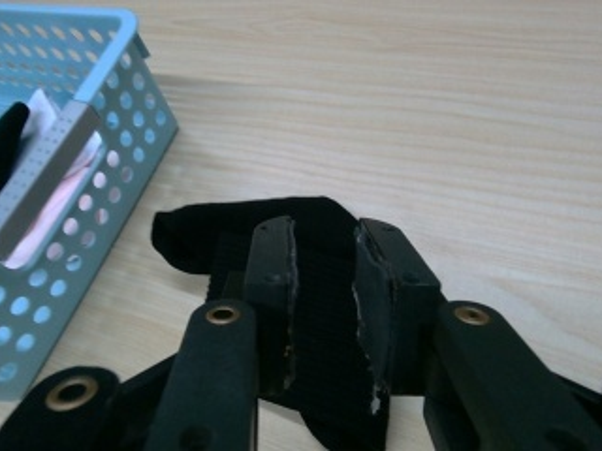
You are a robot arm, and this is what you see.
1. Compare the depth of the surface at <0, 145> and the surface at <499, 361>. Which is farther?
surface at <0, 145>
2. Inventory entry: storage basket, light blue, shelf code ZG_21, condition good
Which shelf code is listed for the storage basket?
ZG_21
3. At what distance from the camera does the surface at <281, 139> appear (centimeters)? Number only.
26.6
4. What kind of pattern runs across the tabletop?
Pale wood grain
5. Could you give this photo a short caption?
Gripper above dark fabric on a table
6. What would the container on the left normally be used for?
Holding and storing small items
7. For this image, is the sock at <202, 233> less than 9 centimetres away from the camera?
no
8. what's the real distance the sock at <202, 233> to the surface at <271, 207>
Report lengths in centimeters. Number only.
4.1
